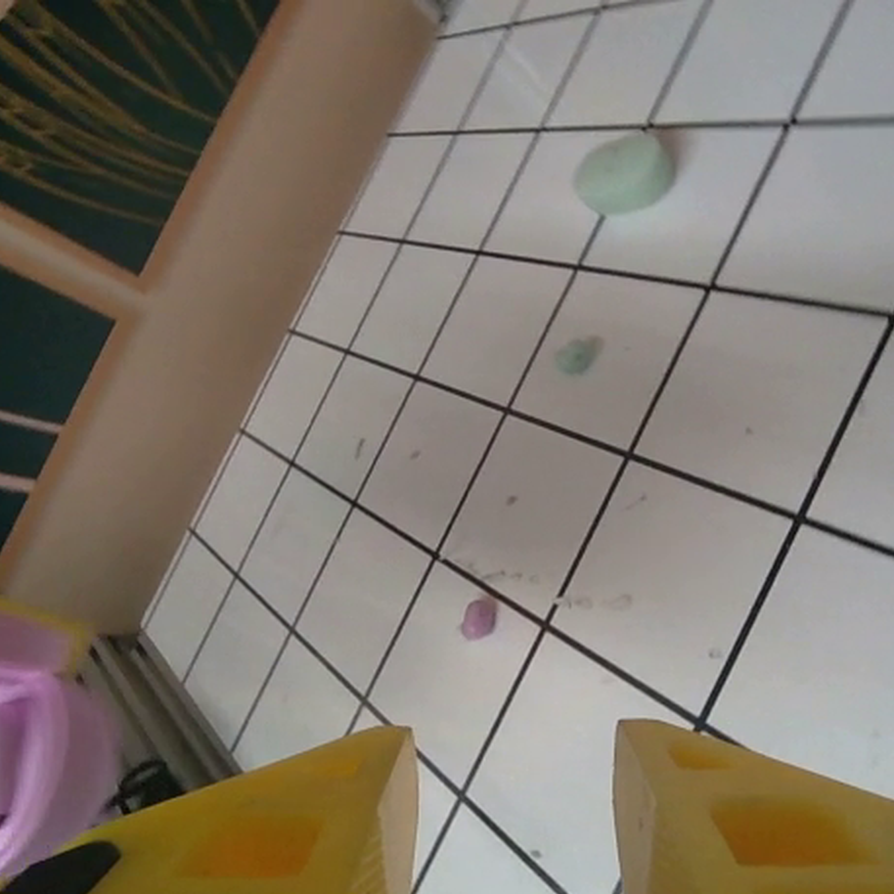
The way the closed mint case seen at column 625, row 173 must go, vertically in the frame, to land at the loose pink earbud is down.
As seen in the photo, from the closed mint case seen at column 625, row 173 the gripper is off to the left.
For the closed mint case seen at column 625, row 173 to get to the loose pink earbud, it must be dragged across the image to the left.
